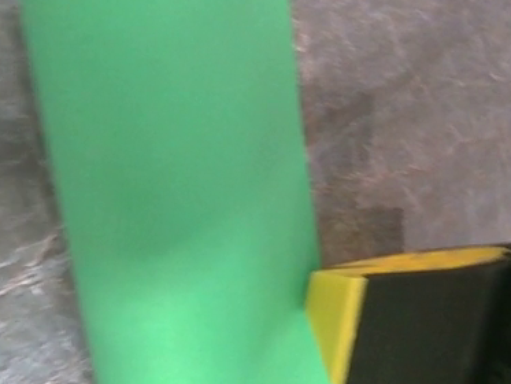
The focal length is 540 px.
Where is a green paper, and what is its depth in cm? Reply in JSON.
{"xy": [160, 54], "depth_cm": 14.2}
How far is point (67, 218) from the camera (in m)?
0.143
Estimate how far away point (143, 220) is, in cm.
14.5
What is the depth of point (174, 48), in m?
0.143
